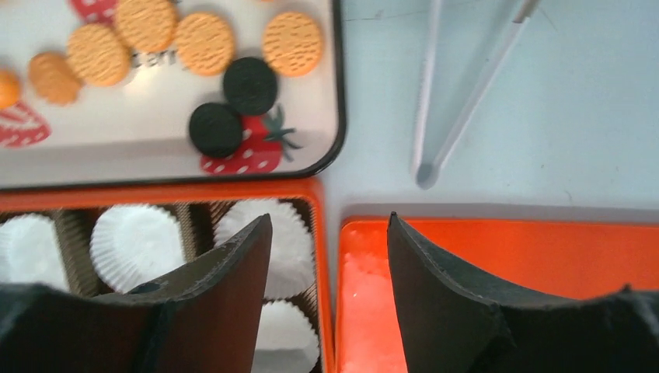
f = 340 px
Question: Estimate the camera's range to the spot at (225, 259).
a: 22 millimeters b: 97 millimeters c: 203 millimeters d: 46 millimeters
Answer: b: 97 millimeters

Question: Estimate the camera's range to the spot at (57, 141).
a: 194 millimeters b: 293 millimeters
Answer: b: 293 millimeters

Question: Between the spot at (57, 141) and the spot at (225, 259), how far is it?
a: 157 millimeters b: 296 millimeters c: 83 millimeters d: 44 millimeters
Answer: b: 296 millimeters

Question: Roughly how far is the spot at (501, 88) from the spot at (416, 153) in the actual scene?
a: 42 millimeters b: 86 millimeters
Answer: b: 86 millimeters

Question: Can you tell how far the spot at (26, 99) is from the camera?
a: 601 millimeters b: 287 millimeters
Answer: b: 287 millimeters

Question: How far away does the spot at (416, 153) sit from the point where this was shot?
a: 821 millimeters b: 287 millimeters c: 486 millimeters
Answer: b: 287 millimeters

